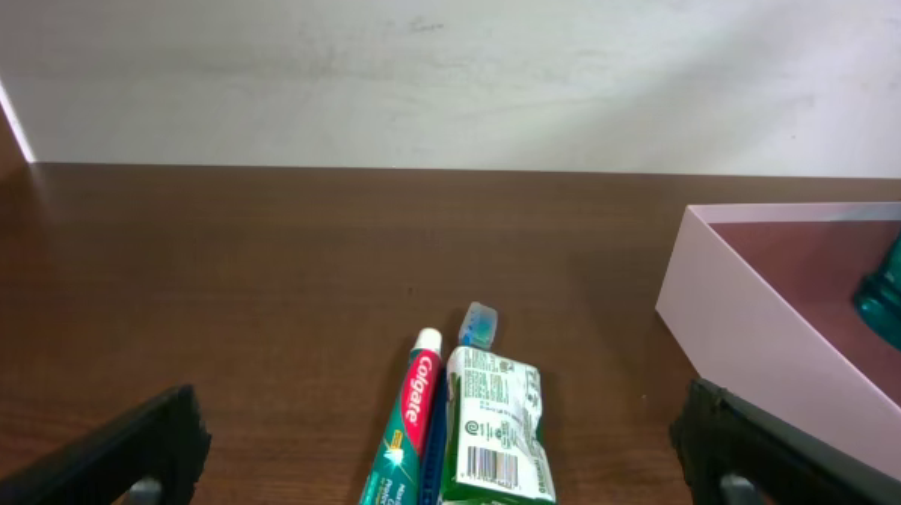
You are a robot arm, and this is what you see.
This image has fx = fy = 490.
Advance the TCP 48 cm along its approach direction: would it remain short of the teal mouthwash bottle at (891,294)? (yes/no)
No
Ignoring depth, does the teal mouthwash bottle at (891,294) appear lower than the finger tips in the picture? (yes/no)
No.
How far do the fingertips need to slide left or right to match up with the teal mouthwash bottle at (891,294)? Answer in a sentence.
Seen from the wrist camera, the teal mouthwash bottle at (891,294) is offset from the fingertips by 32.2 cm right.
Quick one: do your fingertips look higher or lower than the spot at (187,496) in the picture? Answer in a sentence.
The fingertips are higher in the picture.
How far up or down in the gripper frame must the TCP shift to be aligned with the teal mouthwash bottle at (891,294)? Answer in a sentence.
For the arm to point straight at the teal mouthwash bottle at (891,294), its up/down shift in the gripper's frame is 12.1 cm down.
